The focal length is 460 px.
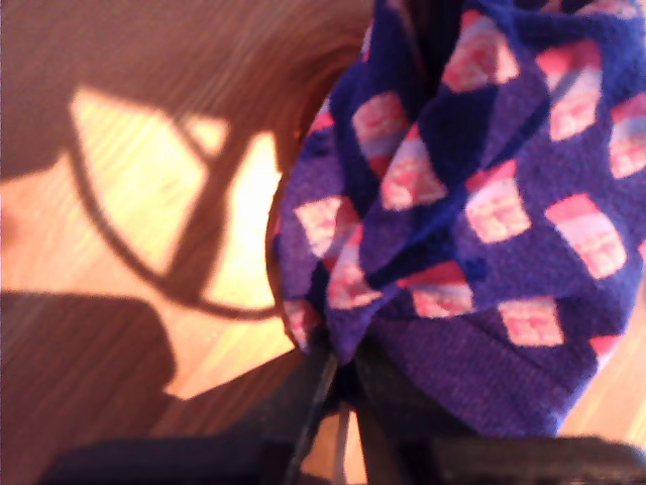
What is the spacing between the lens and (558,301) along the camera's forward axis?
112 mm

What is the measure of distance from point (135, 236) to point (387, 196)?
66 mm

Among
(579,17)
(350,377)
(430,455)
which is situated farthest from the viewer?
(350,377)

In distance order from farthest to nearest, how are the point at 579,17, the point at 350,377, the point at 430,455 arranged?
the point at 350,377 → the point at 579,17 → the point at 430,455

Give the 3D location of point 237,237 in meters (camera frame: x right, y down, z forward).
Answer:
(-0.027, -0.004, 0.127)

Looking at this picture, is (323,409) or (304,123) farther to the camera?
(304,123)

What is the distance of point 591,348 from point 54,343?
0.435ft

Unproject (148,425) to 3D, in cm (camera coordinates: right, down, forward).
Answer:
(-4.8, 4.5, 11.9)

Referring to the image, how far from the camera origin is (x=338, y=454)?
13.0cm

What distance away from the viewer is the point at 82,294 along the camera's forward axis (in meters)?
0.116

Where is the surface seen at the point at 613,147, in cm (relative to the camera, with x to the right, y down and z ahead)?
(6.3, -2.4, 10.4)

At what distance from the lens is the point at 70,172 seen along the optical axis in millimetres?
116

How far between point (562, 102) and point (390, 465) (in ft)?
0.269

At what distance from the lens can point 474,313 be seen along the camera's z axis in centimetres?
11.5

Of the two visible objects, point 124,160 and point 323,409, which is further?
point 124,160

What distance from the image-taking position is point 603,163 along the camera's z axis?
0.104 meters

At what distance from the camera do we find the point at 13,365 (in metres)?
0.111

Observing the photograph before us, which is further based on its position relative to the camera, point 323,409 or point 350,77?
point 350,77

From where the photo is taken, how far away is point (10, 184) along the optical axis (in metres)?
0.112

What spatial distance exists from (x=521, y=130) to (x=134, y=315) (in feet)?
0.339

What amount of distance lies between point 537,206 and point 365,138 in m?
0.044

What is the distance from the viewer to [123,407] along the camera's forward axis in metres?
0.118

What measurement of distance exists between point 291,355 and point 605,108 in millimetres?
99
